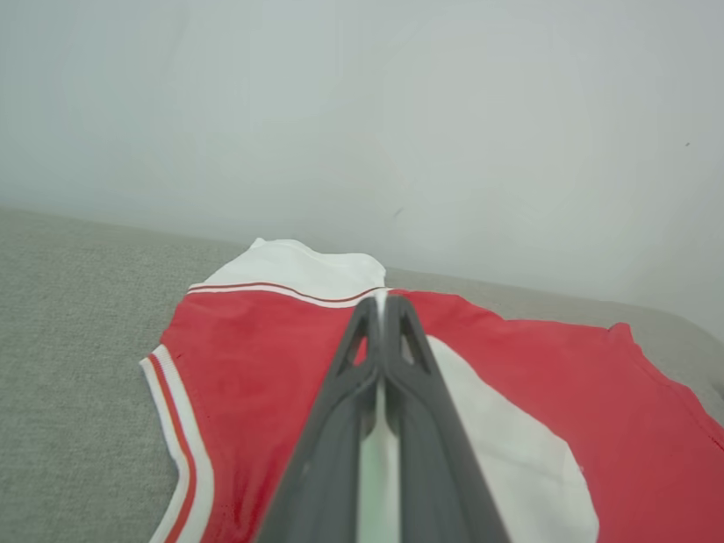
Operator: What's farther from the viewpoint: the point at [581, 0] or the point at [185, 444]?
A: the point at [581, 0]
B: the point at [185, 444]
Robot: A
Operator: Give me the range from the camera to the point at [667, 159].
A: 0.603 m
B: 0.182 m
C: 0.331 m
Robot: A
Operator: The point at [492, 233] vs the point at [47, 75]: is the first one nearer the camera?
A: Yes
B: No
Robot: B
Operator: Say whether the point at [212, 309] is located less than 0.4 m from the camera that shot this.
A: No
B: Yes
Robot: B
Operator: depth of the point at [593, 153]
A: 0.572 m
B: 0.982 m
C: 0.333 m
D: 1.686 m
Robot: A
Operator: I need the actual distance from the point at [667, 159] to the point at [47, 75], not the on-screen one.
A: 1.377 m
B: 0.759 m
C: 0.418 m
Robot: B
